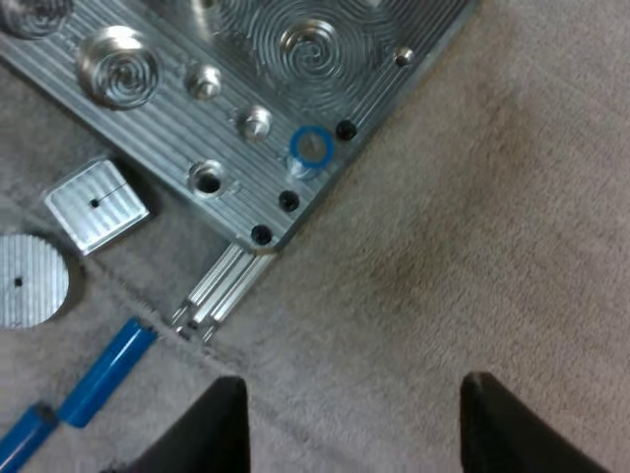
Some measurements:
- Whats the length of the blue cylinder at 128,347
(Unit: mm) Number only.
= 64
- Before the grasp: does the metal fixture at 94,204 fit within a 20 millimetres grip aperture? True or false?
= false
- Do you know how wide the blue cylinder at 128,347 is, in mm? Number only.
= 18
